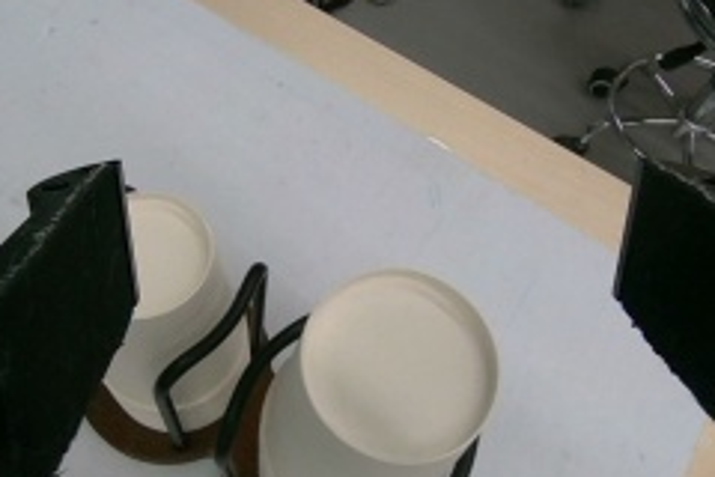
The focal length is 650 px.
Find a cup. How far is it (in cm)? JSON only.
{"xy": [382, 386], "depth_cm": 16.6}
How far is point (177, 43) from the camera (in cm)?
49.0
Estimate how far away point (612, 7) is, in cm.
153.8
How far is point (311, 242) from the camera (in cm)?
41.5
